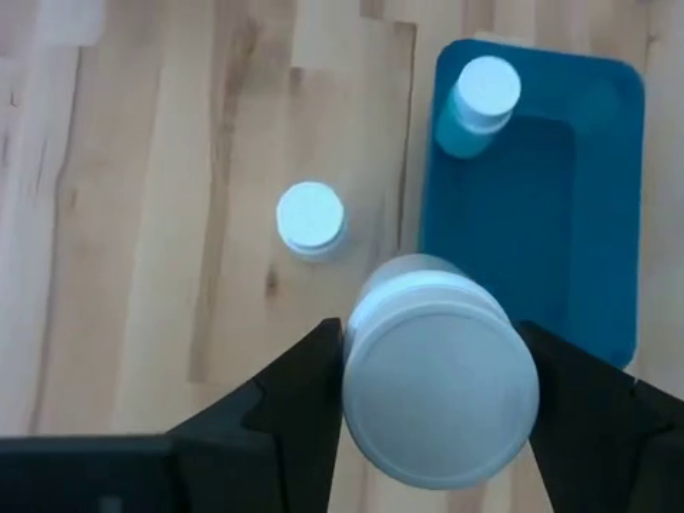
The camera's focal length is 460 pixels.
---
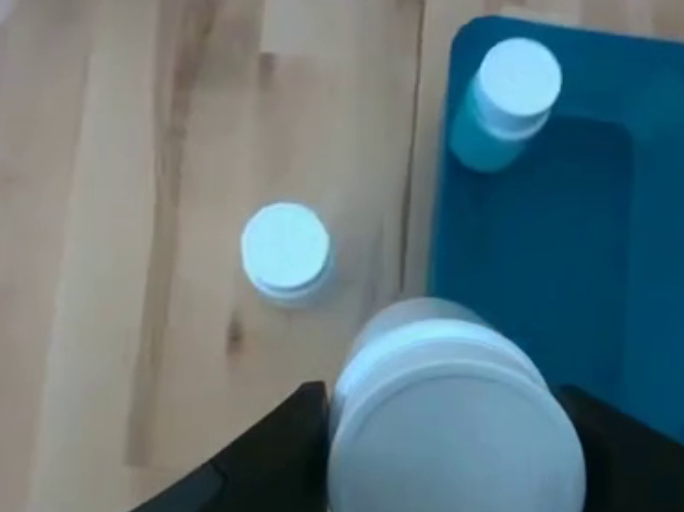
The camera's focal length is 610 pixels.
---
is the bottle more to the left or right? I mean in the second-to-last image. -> right
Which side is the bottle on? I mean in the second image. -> right
